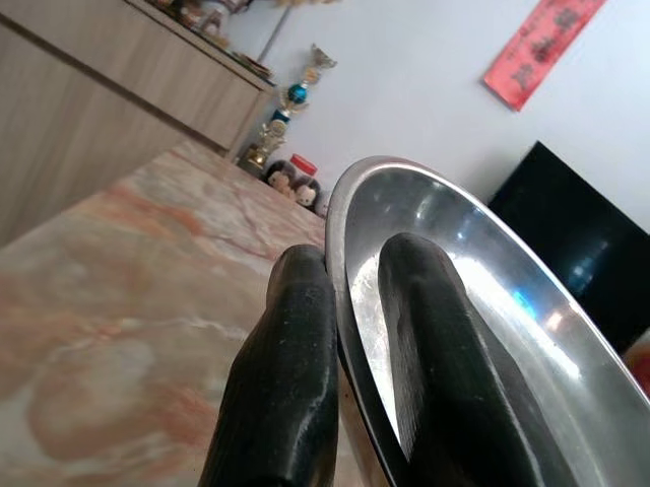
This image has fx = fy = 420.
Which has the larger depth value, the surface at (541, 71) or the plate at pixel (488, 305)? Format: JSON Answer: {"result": "surface at (541, 71)"}
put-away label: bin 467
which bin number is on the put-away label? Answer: the label says bin 467.
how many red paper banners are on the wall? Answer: just one
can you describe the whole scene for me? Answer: a tilted view of a room with a marble-patterned surface in shades of orange and cream, and a shiny metal dish between two black gripper fingers. behind it there's a trophy, some small dolls or figures and a wood-look cabinet. a red paper banner hangs on the pale wall above a dark, screen-like panel.
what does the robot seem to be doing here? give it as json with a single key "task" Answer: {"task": "gripping a shiny metal dish by its rim"}
